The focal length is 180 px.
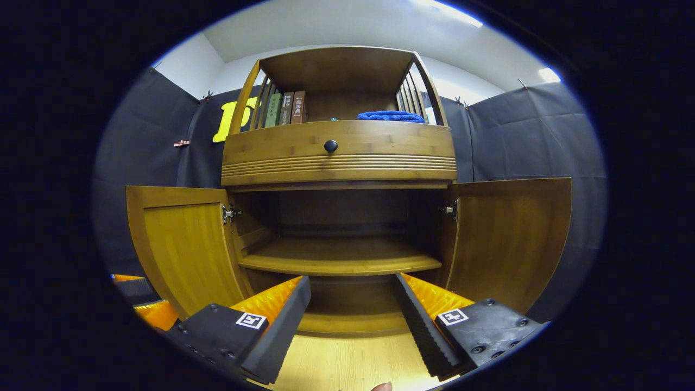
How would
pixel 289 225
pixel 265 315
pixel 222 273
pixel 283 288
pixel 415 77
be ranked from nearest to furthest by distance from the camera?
pixel 265 315 → pixel 283 288 → pixel 222 273 → pixel 415 77 → pixel 289 225

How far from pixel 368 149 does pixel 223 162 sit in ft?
1.083

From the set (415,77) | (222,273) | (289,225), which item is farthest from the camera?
(289,225)

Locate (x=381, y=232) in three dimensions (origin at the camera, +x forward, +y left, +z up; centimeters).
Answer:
(73.7, -14.5, -16.1)

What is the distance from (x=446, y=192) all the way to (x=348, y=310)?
22.43 inches

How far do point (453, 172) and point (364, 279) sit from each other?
0.675 metres

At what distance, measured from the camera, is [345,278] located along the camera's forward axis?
753mm

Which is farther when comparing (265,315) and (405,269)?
(405,269)

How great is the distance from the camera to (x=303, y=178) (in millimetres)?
329

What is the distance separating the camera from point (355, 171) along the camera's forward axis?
0.330 m

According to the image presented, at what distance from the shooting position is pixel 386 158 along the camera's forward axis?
0.331 metres

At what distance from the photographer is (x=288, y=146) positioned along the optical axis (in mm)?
328

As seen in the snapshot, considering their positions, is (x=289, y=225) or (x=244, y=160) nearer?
(x=244, y=160)

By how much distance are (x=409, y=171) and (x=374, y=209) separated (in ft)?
1.377

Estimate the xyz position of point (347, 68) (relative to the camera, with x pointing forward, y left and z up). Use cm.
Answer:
(50.2, 0.4, 58.9)

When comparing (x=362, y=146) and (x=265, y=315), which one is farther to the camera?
(x=362, y=146)

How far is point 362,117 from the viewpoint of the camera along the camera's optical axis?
1.360ft

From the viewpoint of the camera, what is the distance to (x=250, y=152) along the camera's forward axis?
1.066ft

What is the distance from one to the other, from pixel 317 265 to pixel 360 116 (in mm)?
459

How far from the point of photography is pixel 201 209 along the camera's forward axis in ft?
0.778

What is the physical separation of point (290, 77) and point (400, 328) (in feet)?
3.759

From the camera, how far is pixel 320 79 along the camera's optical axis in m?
0.574

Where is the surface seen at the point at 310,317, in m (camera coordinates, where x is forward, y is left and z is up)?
(0.474, 0.136, -0.474)
